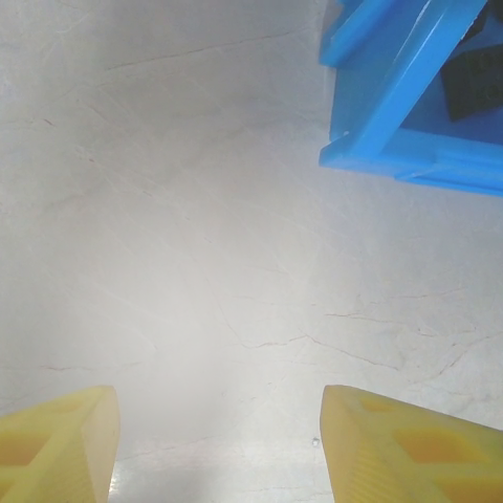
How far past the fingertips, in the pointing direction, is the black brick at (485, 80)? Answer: 16.6 cm
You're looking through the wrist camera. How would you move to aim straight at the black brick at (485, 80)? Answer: right: 14.3 cm; up: 6.0 cm
